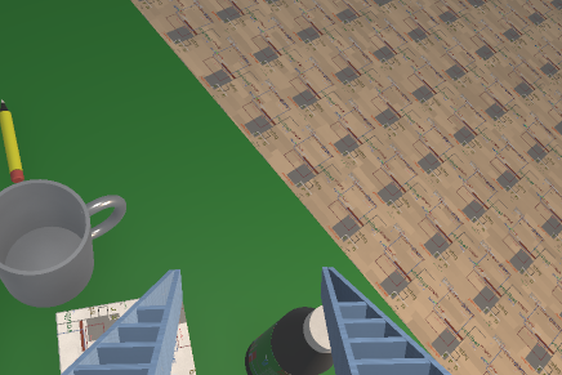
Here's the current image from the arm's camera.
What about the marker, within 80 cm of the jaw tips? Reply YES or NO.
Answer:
YES.
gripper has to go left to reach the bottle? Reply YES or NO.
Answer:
NO.
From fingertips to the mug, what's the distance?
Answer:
36.3 cm.
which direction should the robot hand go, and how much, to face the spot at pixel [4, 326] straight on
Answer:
20.6 cm to the left, 19.3 cm down.
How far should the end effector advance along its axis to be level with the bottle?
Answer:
14.8 cm.
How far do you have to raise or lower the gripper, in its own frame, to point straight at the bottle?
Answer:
16.4 cm down.
